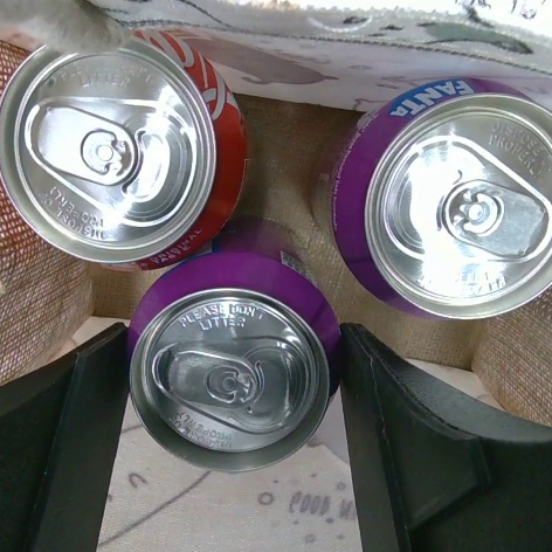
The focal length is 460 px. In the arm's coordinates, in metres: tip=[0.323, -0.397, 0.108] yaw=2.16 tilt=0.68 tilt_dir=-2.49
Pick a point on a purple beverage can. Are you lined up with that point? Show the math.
Purple beverage can: at (234, 332)
Going straight down, the gripper lands at: (235, 334)
Offset right in the image ≈ 0.003 m
Offset up in the image ≈ 0.011 m
Image right, in the arm's axes = (cos(yaw), sin(yaw)) = (cos(2.16), sin(2.16)) = (-0.556, 0.831)
Image up, in the arm's axes = (-sin(yaw), cos(yaw)) = (-0.831, -0.556)
Move = offset right × image right + offset up × image up = 0.003 × (-0.556, 0.831) + 0.011 × (-0.831, -0.556) = (-0.011, -0.004) m
New position = tip + move = (0.323, -0.397) + (-0.011, -0.004) = (0.312, -0.401) m
Distance to move = √((-0.011)² + (-0.004)²) = 0.012 m
Lined up (within 0.02 m)? 0.012 < 0.02, so yes
